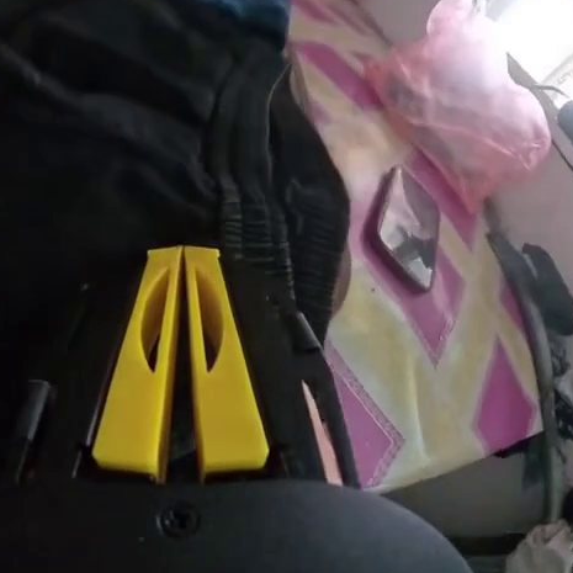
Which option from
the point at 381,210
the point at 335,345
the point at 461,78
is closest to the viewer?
the point at 335,345

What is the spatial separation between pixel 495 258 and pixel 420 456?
0.884 metres

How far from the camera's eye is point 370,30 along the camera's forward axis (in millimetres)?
1912

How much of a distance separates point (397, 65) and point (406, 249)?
76.2 centimetres

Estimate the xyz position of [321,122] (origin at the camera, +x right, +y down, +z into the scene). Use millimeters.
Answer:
(91, -359, 738)

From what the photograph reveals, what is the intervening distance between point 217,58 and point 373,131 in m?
0.539

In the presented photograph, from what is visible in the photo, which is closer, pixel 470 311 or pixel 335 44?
pixel 470 311

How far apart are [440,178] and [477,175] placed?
0.408 feet

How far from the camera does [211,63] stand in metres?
0.490

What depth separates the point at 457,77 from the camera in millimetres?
998

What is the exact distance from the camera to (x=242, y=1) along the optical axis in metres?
0.644

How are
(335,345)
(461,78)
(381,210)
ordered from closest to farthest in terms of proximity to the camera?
1. (335,345)
2. (381,210)
3. (461,78)

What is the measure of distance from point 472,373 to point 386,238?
368mm

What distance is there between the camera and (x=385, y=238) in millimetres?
642

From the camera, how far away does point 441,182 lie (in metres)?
1.080

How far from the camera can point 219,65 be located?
50.4cm

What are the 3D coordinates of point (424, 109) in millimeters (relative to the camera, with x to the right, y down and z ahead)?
(476, -547, 1028)

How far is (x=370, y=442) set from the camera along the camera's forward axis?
470mm

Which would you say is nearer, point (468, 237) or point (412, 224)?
point (412, 224)

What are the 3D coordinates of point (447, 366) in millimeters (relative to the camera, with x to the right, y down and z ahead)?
(323, 157, 666)

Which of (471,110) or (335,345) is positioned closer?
(335,345)

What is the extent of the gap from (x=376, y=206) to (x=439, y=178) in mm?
520

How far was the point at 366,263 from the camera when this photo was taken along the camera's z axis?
611 millimetres
